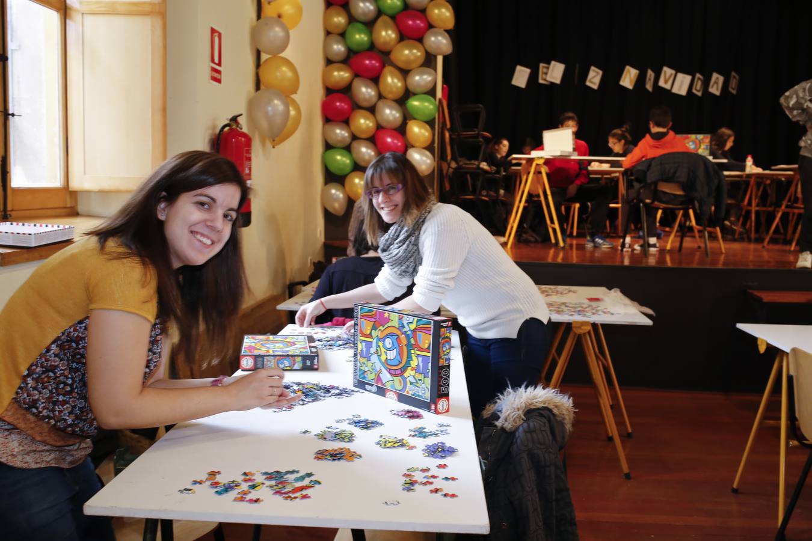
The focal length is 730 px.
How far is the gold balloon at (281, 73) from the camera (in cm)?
429.7
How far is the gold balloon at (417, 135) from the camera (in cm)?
580.5
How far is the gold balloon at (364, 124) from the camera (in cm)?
573.8
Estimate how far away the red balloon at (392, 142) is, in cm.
570.7
